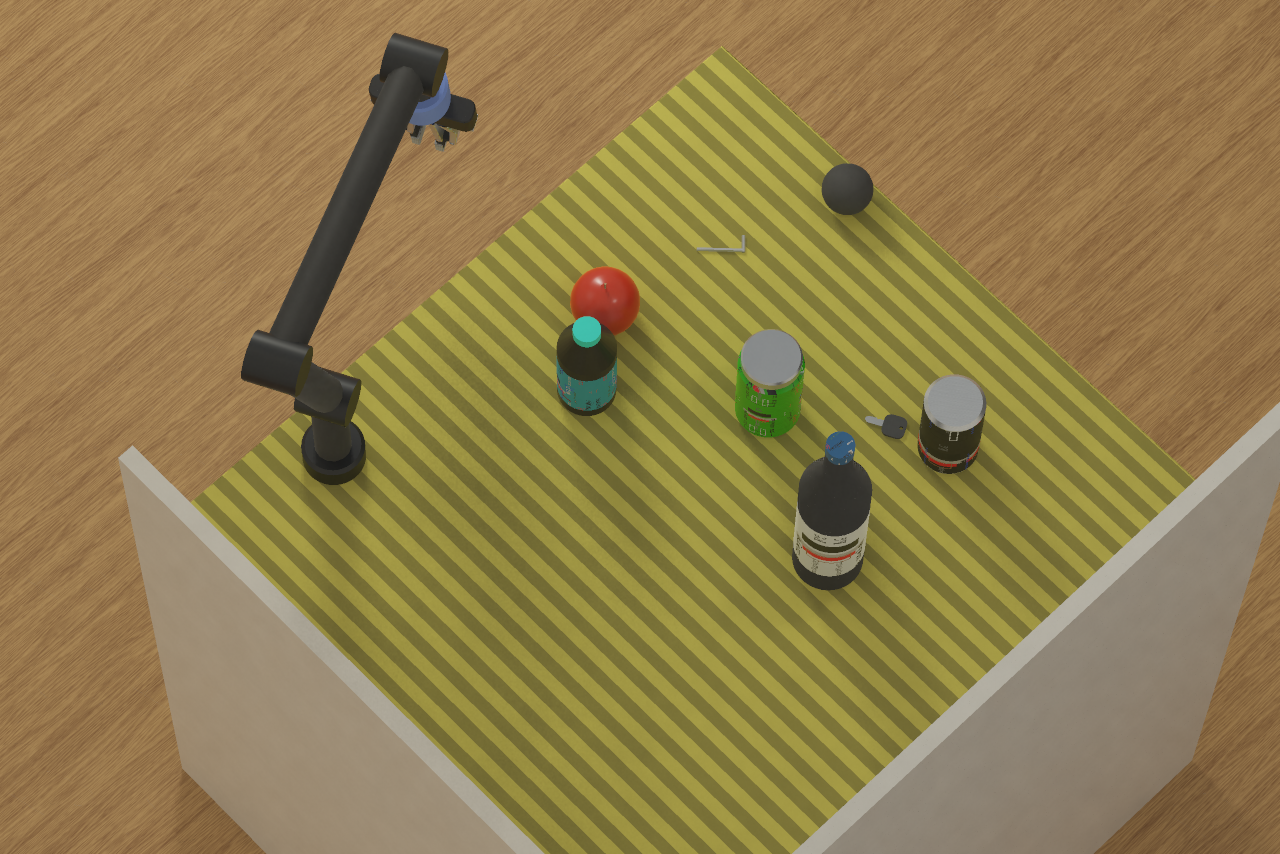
**Question:** will need to grip the jar, how wide is it
I need it in metres. Use a full sentence.
**Answer:** To grasp the jar, the gripper must open about 0.07 metres.

**Question:** need width of the can
I need it in metres. Tell me briefly.
**Answer:** Edge to edge, the can spans 0.06 metres.

**Question:** What's the range from the camera to the ball in metres? Tell me briefly.
**Answer:** The ball lies at roughly 5.65 metres from the camera.

**Question:** How far is the key near x=890, y=425 from me, looking through this camera in metres? Tell me briefly.
**Answer:** The camera depth at the key near x=890, y=425 is 5.59 metres.

**Question:** width of the ball in metres? Tell me briefly.
**Answer:** Measured across, the ball comes to 0.06 metres.

**Question:** Compute the depth of the can in camera coordinates. I need it in metres. Use a full sentence.
**Answer:** The z-distance from the camera to the can is 5.46 metres.

